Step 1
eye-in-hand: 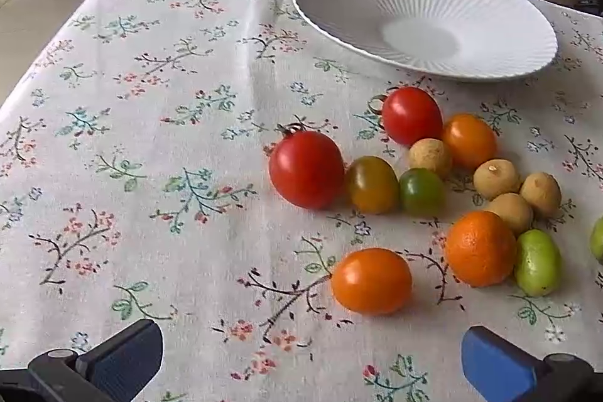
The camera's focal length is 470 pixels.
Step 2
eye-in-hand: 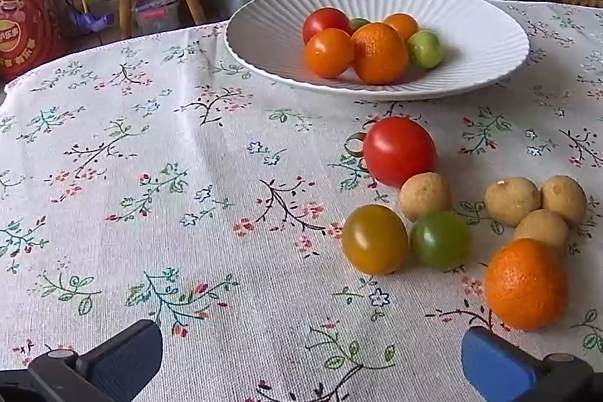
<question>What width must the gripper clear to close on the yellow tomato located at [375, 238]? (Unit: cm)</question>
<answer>2.7 cm</answer>
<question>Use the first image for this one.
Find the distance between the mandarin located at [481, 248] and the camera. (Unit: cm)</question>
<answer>20.3 cm</answer>
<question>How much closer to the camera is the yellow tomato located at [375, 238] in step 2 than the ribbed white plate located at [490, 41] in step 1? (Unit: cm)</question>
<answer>14.8 cm</answer>
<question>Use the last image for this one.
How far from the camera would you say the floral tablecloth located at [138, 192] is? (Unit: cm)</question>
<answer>24.3 cm</answer>
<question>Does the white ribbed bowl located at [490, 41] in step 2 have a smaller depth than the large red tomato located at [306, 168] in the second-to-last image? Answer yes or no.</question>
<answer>no</answer>
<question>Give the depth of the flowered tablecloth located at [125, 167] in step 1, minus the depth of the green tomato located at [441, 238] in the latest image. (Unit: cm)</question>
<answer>6.8 cm</answer>
